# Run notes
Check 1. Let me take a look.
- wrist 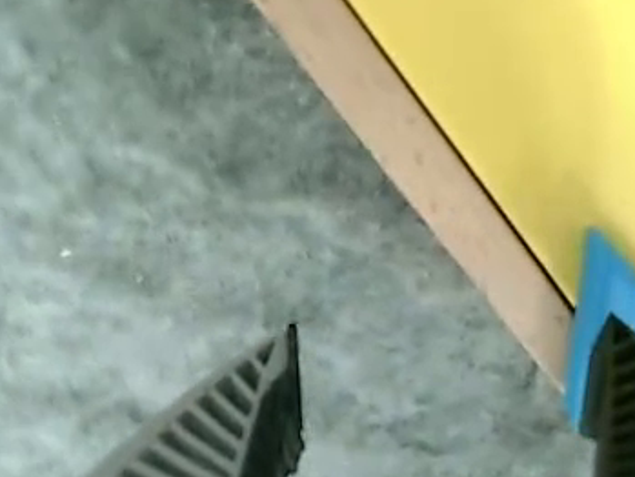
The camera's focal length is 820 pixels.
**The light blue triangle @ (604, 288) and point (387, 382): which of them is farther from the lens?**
point (387, 382)

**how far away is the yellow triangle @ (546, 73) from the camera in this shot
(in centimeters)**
11.6cm

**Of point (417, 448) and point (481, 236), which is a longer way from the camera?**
point (417, 448)

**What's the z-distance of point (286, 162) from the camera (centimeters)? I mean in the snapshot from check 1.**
13.2cm

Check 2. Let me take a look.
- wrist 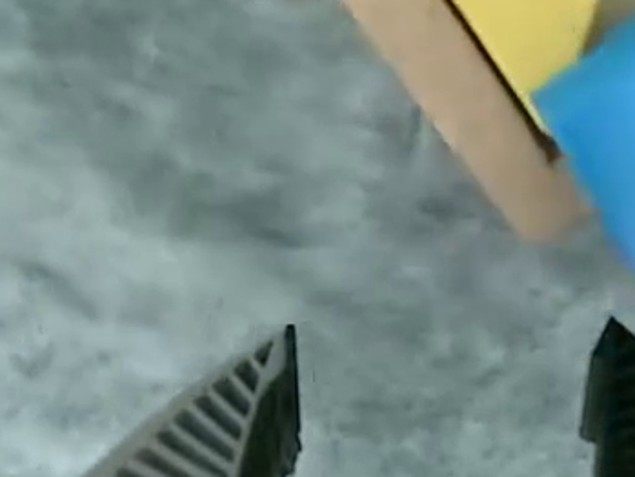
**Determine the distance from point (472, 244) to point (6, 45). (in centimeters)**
7.0cm

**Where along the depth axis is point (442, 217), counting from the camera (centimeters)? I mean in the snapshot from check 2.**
12.3cm

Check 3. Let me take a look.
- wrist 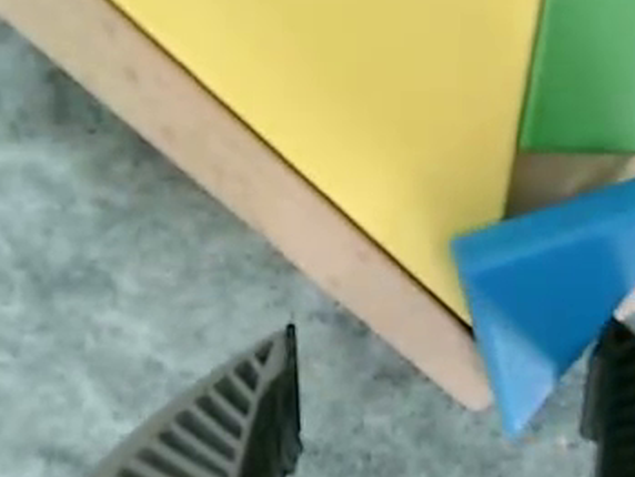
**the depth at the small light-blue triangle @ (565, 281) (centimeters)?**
10.6cm

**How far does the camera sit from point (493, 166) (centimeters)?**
10.7cm

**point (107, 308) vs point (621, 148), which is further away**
point (107, 308)

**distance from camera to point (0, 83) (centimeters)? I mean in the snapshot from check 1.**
12.6cm

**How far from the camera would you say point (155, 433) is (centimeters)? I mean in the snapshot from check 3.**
10.1cm

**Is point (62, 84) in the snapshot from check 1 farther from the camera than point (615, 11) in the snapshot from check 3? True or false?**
true

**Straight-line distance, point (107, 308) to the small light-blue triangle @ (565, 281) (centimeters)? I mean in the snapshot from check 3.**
6.9cm

